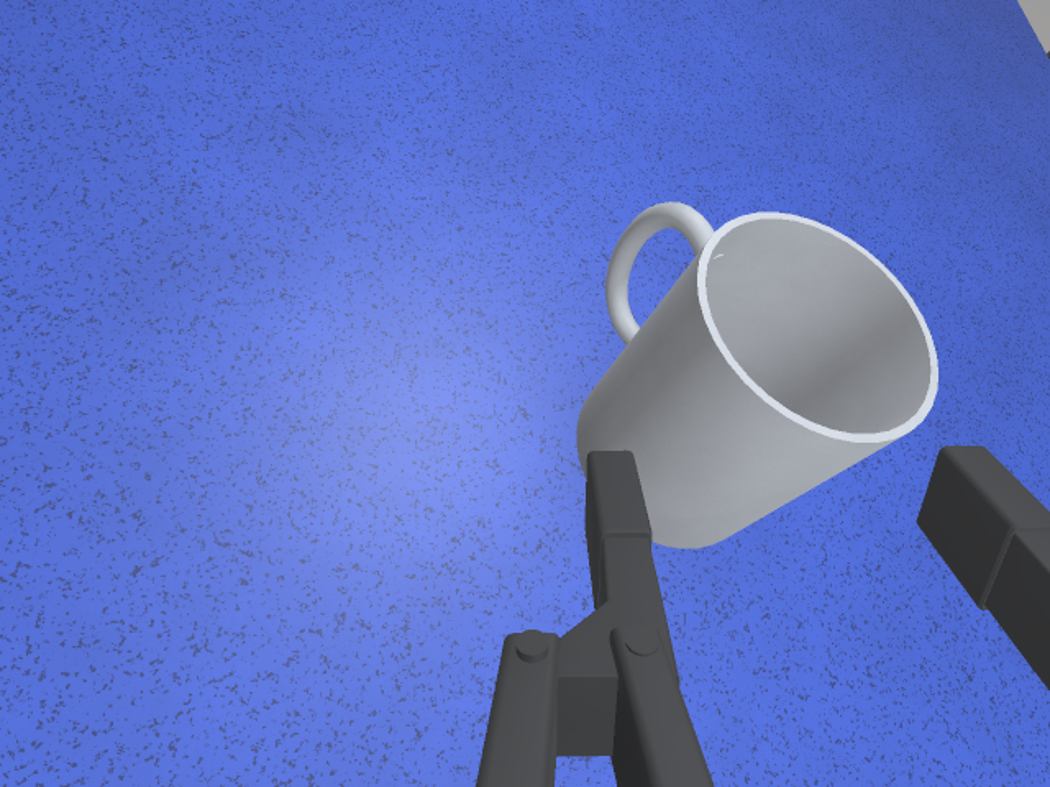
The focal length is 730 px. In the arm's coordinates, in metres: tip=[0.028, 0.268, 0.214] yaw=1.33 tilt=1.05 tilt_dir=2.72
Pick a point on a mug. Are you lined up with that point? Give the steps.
Mug: at (786, 338)
Spot straight below the gripper: (542, 634)
Error right in the image ≈ 0.093 m
Error up in the image ≈ 0.115 m
Image right, in the arm's axes = (cos(yaw), sin(yaw)) = (cos(1.33), sin(1.33)) = (0.238, 0.971)
Image up, in the arm's axes = (-sin(yaw), cos(yaw)) = (-0.971, 0.238)
Move = error right × image right + error up × image up = 0.093 × (0.238, 0.971) + 0.115 × (-0.971, 0.238) = (-0.090, 0.118) m
Target = tip + move = (0.028, 0.268) + (-0.090, 0.118) = (-0.062, 0.386) m
Distance to move = √((-0.090)² + 0.118²) = 0.148 m
Lined up (within 0.02 m)? 0.148 ≥ 0.02, so no
